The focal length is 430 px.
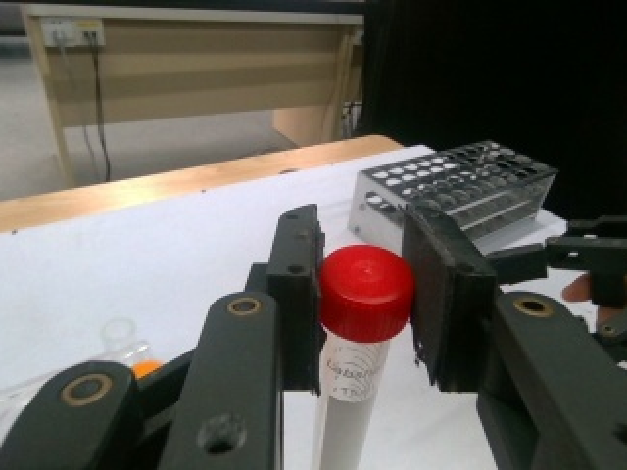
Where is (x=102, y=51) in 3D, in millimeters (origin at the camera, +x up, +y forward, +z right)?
(599, 1388, -688)

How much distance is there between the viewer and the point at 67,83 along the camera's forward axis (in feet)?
4.520

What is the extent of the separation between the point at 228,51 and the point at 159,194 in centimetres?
124.0

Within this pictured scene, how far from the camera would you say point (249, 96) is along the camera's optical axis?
5.700 feet

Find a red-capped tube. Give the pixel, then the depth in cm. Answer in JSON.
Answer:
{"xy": [359, 331], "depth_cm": 9.5}

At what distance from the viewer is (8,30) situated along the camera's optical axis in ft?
10.359

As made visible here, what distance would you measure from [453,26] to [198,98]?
940 millimetres

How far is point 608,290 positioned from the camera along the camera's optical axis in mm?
258

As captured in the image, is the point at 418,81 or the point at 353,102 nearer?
the point at 418,81

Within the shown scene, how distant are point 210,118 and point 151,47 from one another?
113.9 cm

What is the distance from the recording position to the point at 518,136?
1.170 meters

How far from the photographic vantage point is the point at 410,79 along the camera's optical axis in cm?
150.0

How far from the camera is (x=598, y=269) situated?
0.833 ft

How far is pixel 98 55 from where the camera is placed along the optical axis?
1.388m

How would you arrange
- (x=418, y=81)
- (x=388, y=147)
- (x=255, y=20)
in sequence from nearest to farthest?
(x=388, y=147)
(x=418, y=81)
(x=255, y=20)

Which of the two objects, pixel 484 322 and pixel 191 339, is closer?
pixel 484 322

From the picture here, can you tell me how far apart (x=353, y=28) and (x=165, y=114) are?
0.865m

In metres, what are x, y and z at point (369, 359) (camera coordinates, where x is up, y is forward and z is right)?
(-0.030, 0.103, 0.014)
